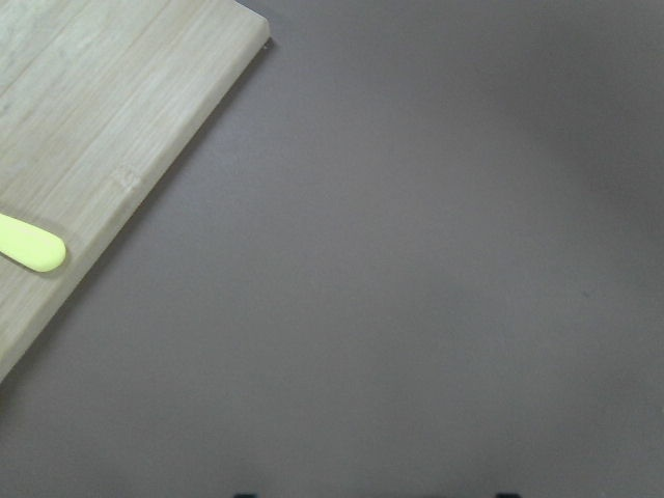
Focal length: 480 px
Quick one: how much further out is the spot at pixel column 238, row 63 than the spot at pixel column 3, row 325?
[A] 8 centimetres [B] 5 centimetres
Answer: [B] 5 centimetres
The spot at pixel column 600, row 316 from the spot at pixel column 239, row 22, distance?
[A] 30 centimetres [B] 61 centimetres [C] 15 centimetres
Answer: [A] 30 centimetres
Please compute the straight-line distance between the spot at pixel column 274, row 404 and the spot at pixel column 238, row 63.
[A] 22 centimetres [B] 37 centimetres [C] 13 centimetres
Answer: [A] 22 centimetres
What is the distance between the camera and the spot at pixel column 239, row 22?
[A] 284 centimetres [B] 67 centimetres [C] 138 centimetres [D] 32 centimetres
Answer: [D] 32 centimetres
